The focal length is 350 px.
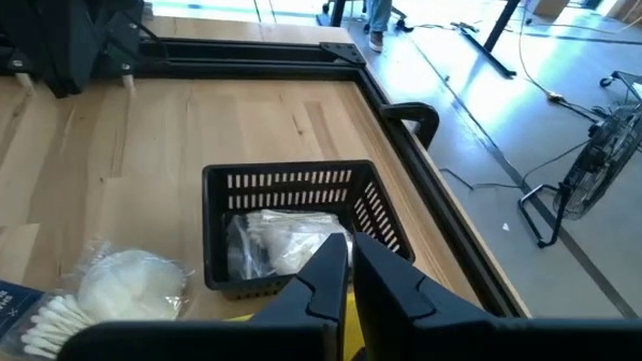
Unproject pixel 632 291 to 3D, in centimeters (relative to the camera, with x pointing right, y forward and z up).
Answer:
(130.6, 143.6, -46.6)

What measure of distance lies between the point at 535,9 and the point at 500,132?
2468 mm

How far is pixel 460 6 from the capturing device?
3.417 m

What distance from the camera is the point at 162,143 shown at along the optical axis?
0.374 metres

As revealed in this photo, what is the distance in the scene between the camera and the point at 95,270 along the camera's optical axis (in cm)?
24.8

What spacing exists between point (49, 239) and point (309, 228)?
0.692ft

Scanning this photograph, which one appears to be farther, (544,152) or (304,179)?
(544,152)

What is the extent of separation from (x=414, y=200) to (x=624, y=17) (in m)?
5.421

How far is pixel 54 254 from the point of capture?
27.0 cm

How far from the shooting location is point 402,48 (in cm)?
269.2

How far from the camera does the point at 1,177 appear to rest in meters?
0.308

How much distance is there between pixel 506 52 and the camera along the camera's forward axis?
2.977 metres

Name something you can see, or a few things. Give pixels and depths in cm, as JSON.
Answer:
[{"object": "black bin", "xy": [291, 233], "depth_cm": 27.3}]

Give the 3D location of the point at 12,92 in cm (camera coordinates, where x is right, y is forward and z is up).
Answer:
(-34.4, 38.3, 9.7)

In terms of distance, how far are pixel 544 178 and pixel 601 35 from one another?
305.9 cm

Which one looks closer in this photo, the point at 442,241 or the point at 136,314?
the point at 136,314

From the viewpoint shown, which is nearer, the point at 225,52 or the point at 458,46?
the point at 225,52

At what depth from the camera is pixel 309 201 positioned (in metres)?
0.341
